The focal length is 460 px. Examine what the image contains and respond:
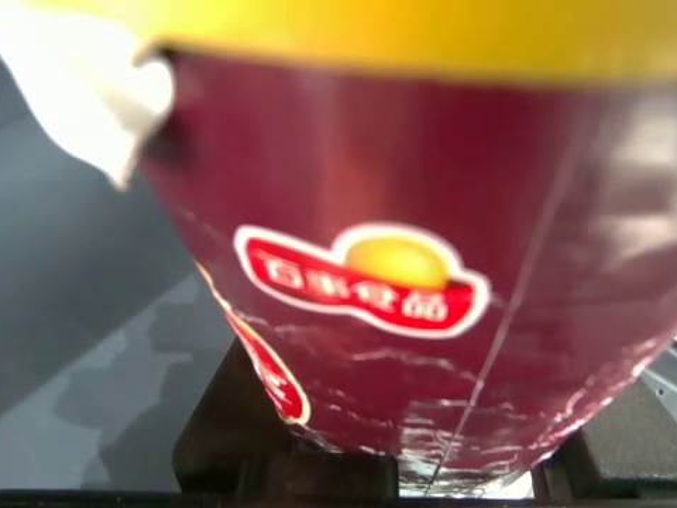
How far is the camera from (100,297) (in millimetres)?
241

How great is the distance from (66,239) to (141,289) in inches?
2.02

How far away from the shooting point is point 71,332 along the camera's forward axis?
231 millimetres

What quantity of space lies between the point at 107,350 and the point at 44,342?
2.9 centimetres

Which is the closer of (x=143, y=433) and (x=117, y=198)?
(x=143, y=433)

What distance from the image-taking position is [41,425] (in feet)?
0.690

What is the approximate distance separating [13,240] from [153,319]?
87 mm

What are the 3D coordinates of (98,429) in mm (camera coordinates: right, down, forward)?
(-106, 78, 211)

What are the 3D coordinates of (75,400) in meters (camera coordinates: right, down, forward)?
(-0.119, 0.066, 0.216)

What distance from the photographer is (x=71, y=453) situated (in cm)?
20.6

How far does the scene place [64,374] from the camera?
221mm

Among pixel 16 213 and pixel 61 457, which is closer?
pixel 61 457

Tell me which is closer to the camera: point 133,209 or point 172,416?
point 172,416

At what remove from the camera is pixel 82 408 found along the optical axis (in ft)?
0.704

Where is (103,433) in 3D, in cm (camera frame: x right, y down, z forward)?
(-10.4, 8.0, 21.0)

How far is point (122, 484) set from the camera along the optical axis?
200 millimetres

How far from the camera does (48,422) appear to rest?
21.1 centimetres

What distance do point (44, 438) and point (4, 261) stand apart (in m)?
0.094

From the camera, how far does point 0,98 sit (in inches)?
10.96

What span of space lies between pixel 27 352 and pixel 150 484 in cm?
8.7

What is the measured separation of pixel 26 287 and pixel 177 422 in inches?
4.13
